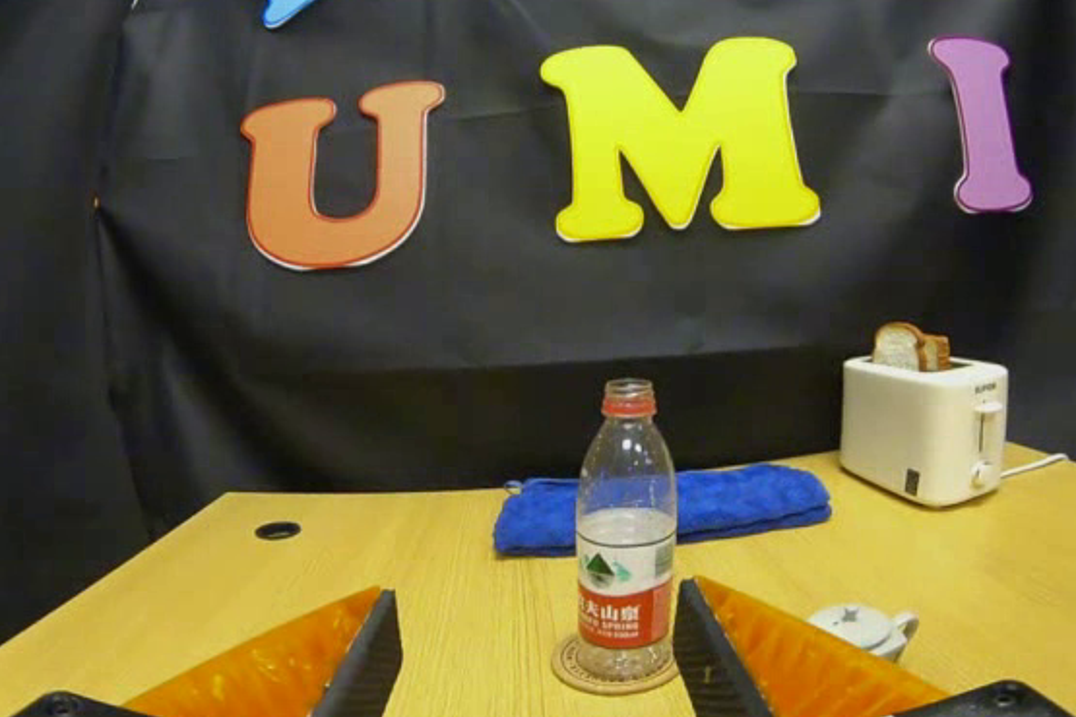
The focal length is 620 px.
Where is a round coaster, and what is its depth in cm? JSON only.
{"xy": [580, 679], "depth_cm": 32.3}
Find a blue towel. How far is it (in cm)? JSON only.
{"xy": [753, 498], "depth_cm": 55.7}
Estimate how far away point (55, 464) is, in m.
0.610
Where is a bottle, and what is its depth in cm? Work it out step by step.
Location: (623, 485)
Edge pixels: (576, 529), (675, 529)
Apparent size = 675 - 576 = 99 px
Real size ~ 5.4 cm
Distance from the camera = focal length * real size / apparent size = 620 * 5.4 / 99 = 33.8 cm
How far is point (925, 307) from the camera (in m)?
0.724
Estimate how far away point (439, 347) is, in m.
0.728
